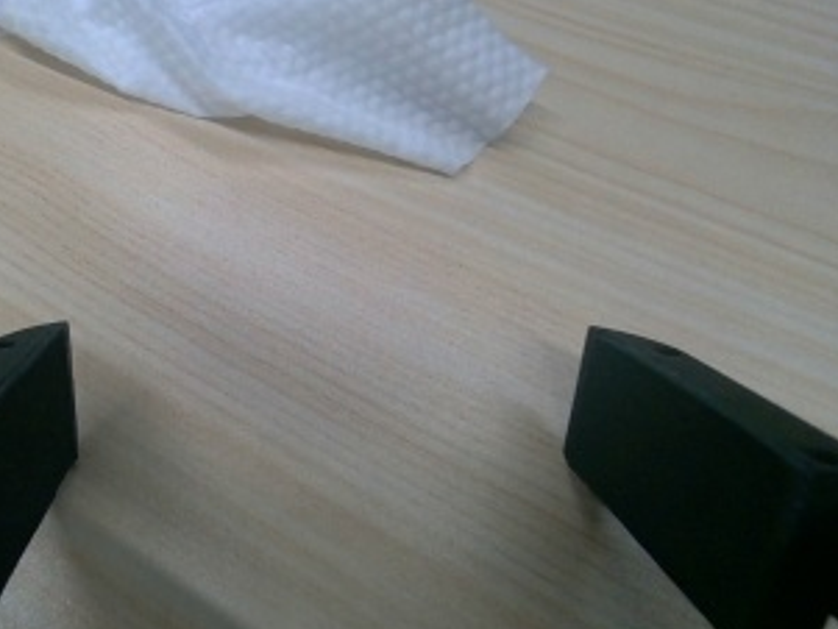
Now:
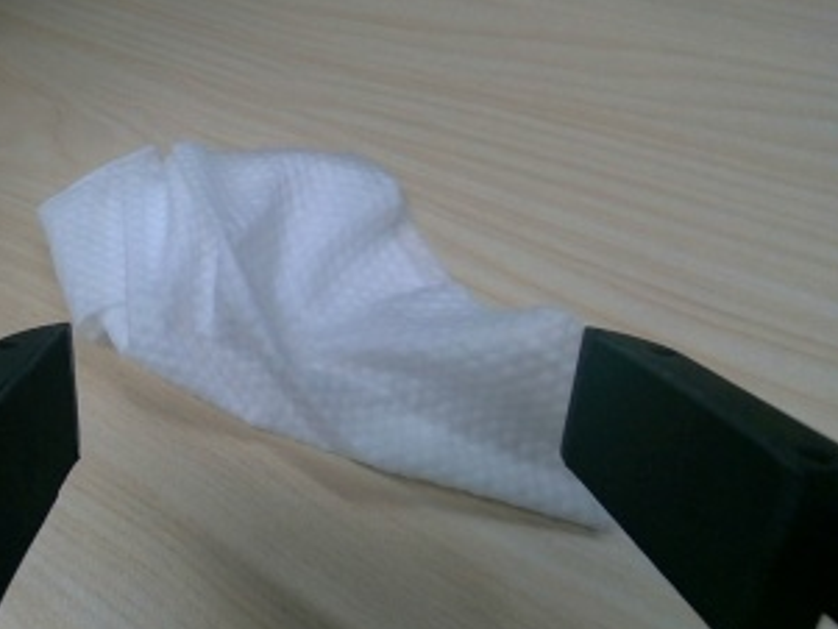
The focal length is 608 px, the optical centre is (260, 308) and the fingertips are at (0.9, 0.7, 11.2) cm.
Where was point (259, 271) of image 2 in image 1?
out of view
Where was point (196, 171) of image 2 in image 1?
out of view
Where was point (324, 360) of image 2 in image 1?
[196, 12]
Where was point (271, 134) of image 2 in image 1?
out of view
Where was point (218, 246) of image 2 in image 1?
out of view
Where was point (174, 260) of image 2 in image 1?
out of view
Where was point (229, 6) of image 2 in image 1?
out of view
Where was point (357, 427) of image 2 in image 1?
[227, 81]
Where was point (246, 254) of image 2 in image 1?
out of view
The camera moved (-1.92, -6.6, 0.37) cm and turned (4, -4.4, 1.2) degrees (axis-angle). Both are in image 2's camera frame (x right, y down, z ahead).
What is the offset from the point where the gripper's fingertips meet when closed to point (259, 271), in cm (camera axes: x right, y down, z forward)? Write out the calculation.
Same point in image 1: out of view, so can't triangulate
Estimated depth ≈ 14.9 cm
Right of the camera = (x − centre x) × depth ÷ focal length = (259 − 260) × 14.9 ÷ 608 = 0.0 cm
Down from the camera = (y − centre y) × depth ÷ focal length = (271 − 308) × 14.9 ÷ 608 = -0.9 cm
Offset = (right, down, depth) − fingertips = (0.0, -0.9, 14.9) − (0.9, 0.7, 11.2) = (-0.9, -1.6, 3.7) cm
Between the fingers? no
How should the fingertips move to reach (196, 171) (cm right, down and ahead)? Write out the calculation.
Same point in image 1: out of view, so can't triangulate
Estimated depth ≈ 15.8 cm
Right of the camera = (x − centre x) × depth ÷ focal length = (196 − 260) × 15.8 ÷ 608 = -1.7 cm
Down from the camera = (y − centre y) × depth ÷ focal length = (171 − 308) × 15.8 ÷ 608 = -3.6 cm
Offset = (right, down, depth) − fingertips = (-1.7, -3.6, 15.8) − (0.9, 0.7, 11.2) = (-2.6, -4.3, 4.6) cm
Between the fingers? no
